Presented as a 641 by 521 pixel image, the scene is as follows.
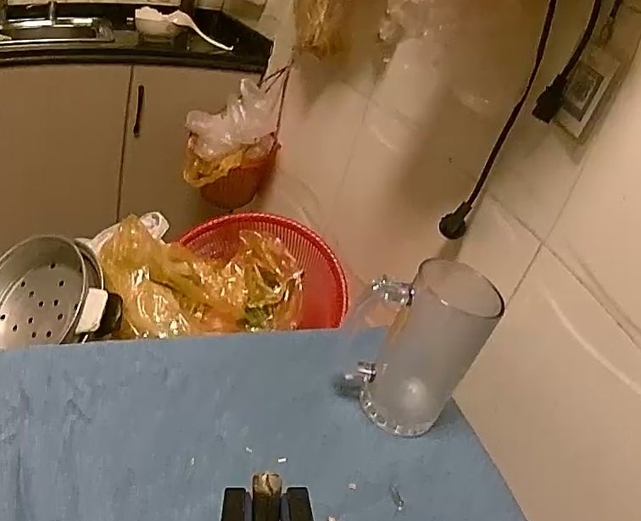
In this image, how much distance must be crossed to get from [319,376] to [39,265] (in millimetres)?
520

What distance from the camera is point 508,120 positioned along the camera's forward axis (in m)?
0.59

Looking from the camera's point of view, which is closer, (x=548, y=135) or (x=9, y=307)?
(x=548, y=135)

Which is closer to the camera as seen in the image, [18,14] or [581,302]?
[581,302]

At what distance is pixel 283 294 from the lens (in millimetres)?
908

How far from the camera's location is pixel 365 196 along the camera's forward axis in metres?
0.91

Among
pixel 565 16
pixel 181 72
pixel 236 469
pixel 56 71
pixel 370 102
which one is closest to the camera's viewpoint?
pixel 236 469

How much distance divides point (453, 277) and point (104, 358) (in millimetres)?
311

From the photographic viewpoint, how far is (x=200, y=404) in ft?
1.37

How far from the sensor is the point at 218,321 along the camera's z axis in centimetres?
82.9

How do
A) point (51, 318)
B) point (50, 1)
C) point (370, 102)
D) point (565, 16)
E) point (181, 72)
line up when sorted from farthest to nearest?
point (50, 1) → point (181, 72) → point (370, 102) → point (51, 318) → point (565, 16)

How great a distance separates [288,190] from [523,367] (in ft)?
2.44

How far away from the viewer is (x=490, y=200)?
643 millimetres

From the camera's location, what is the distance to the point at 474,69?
0.56m

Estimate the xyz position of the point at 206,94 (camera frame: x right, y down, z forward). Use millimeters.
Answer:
(-278, -437, 1275)

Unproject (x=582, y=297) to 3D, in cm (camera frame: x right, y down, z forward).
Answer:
(28.5, 2.7, 51.5)

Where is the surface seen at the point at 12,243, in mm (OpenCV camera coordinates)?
(-856, -83, 1286)

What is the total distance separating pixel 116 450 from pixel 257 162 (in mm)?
923

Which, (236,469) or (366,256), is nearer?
(236,469)

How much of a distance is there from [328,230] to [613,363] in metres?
0.64

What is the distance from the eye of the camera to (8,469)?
1.004 ft

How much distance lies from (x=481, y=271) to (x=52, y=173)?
1.09 m

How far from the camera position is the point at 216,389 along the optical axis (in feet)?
1.44
